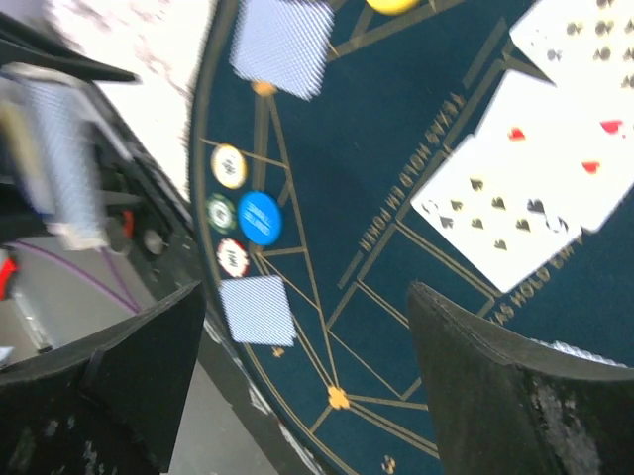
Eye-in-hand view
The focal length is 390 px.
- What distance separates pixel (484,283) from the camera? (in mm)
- The range from the camera to pixel (484,283) is 269 mm.
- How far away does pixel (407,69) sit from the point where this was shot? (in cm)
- The camera is separated from pixel (407,69) by 26.6 cm.
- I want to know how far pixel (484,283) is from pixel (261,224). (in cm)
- The segment joining pixel (484,283) and pixel (261,224) has a length of 20.1 cm.
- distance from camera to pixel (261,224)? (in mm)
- From where the picture was taken, pixel (261,224) is about 366 mm away.
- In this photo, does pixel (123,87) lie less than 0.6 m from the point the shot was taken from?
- yes
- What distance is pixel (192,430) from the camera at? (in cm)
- Measured from the camera, pixel (192,430) is 53.5 cm away.
